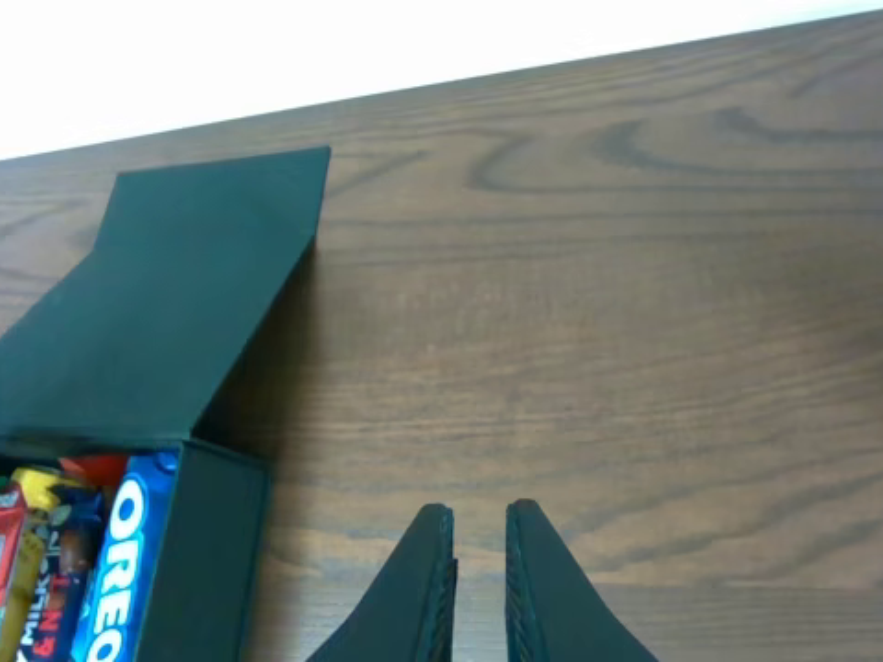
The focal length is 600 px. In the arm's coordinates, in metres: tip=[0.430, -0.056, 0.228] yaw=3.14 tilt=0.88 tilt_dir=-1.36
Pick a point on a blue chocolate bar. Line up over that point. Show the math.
Blue chocolate bar: pixel (122, 576)
Going straight down, the gripper lands at: (585, 581)
Error right in the image ≈ -0.215 m
Error up in the image ≈ -0.001 m
Image right, in the arm's axes = (cos(yaw), sin(yaw)) = (cos(3.14), sin(3.14)) = (-1.000, 0.002)
Image up, in the arm's axes = (-sin(yaw), cos(yaw)) = (-0.002, -1.000)
Move = error right × image right + error up × image up = -0.215 × (-1.000, 0.002) + (-0.001) × (-0.002, -1.000) = (0.215, 0.001) m
Target = tip + move = (0.430, -0.056) + (0.215, 0.001) = (0.645, -0.055) m
Distance to move = √(0.215² + 0.001²) = 0.215 m
Lined up already (within 0.02 m)? 0.215 ≥ 0.02, so no
